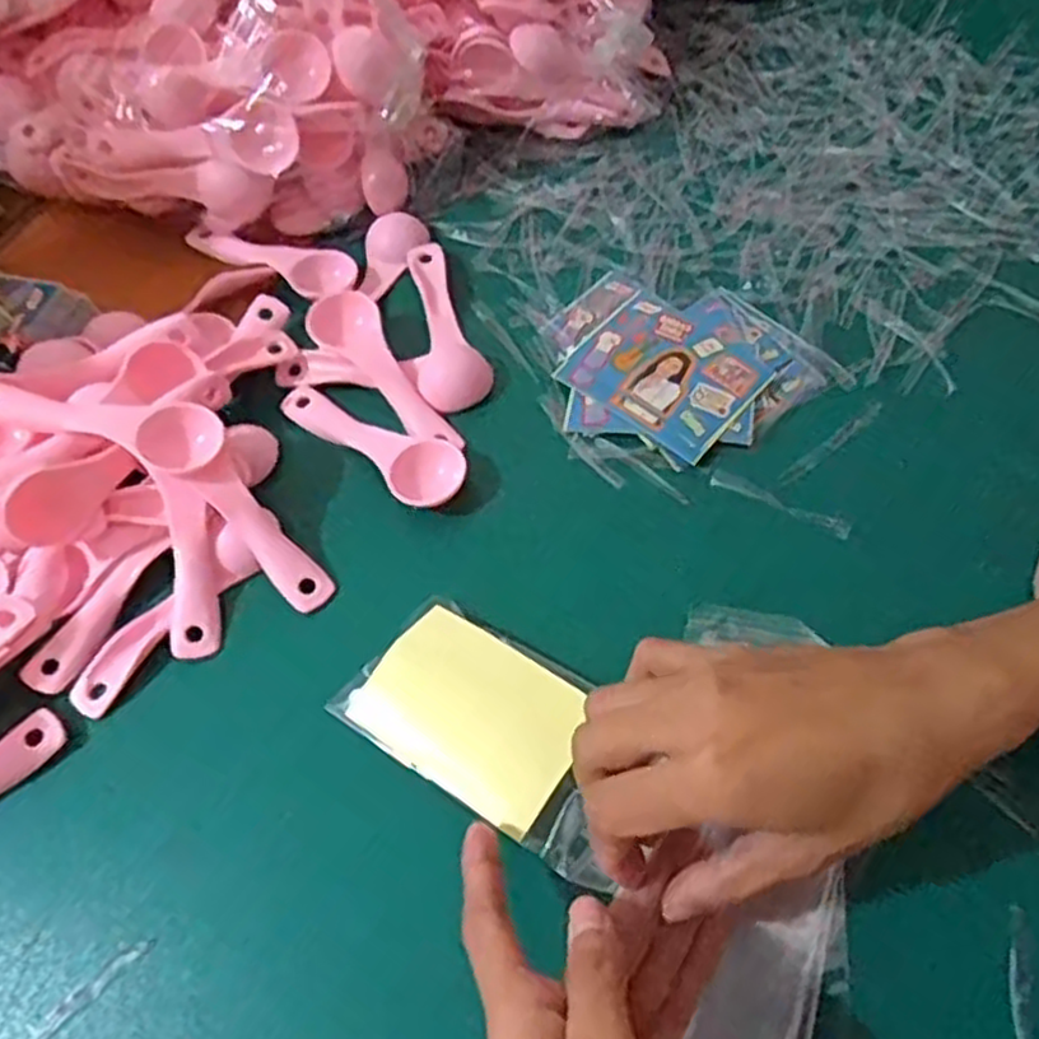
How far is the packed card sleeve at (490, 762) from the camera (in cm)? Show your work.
Edge pixels: (336, 694), (614, 890)
Real size: about 13.6 cm
Apparent size = sqrt((614 - 336)^2 + (890 - 694)^2) = 340 px
Focal length: about 860 px
Depth = focal length * real size / apparent size = 860 * 13.6 / 340 = 34.4 cm
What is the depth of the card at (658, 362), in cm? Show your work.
Edge pixels: (570, 347), (755, 406)
Real size: about 9.9 cm
Apparent size = sqrt((755 - 570)^2 + (406 - 347)^2) = 194 px
Depth = focal length * real size / apparent size = 860 * 9.9 / 194 = 43.9 cm
